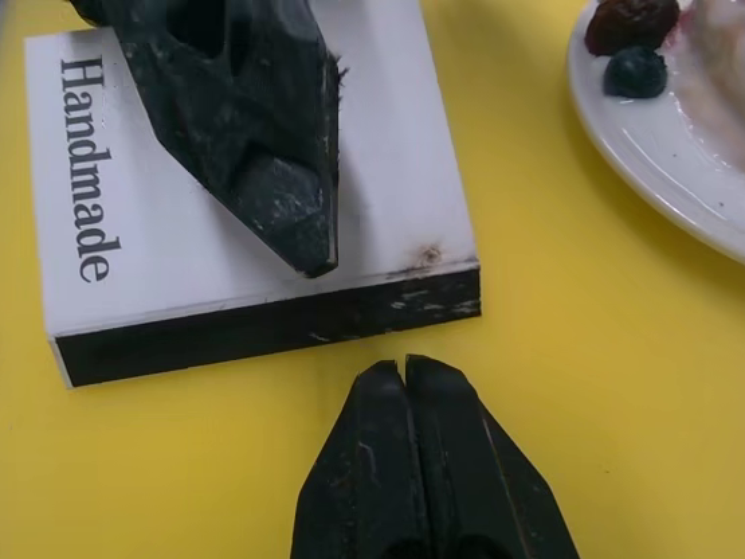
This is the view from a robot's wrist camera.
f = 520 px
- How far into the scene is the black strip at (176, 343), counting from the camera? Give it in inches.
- Approximately 4.1 in.
